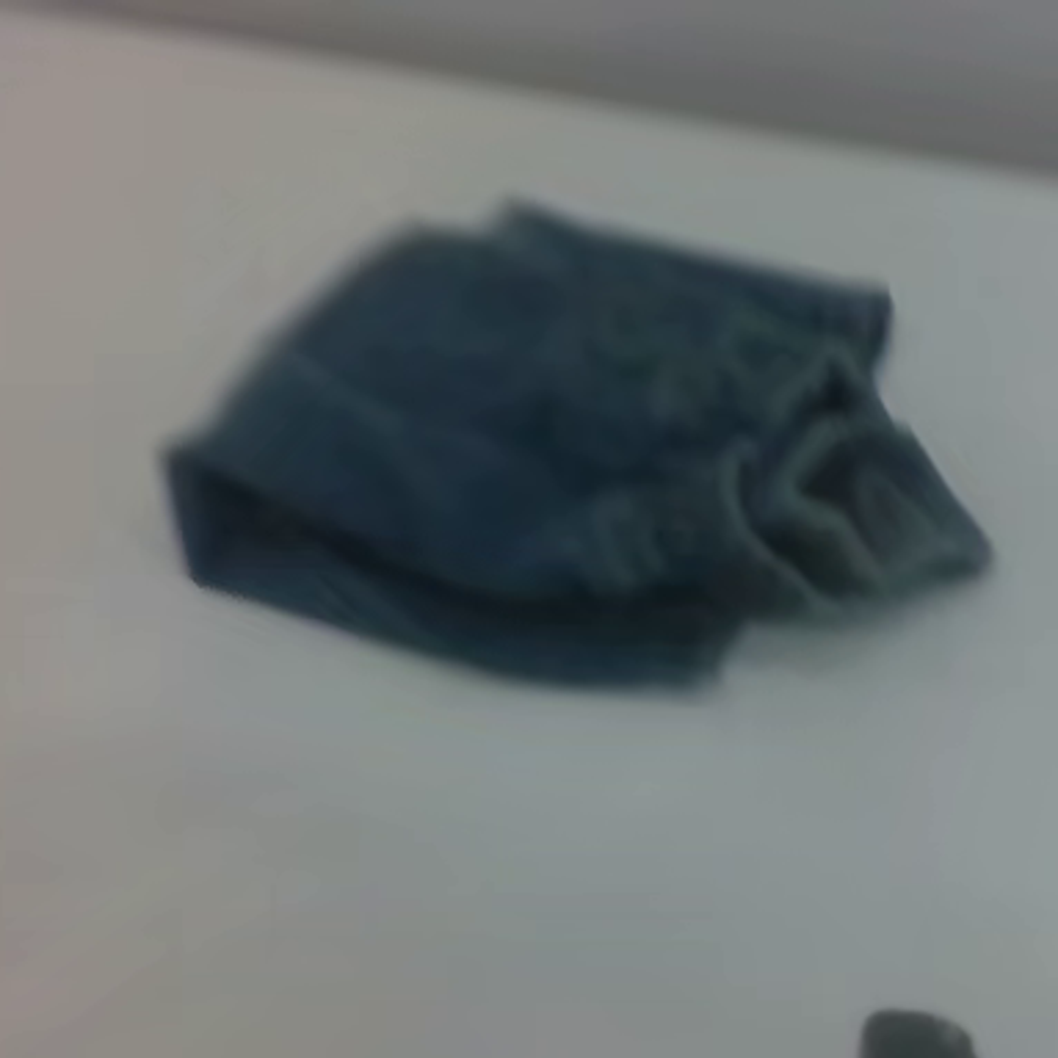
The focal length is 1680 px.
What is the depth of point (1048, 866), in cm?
55.6
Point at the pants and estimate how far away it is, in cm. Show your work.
Location: (520, 457)
Edge pixels: (246, 377), (991, 552)
Span in pixels = √((991 - 246)² + (552 - 377)²) = 765 px
True span ≈ 30.7 cm
Distance from the camera = focal length × true span / span in pixels = 1680 × 30.7 / 765 = 67.4 cm
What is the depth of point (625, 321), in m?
0.668
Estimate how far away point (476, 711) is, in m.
0.606
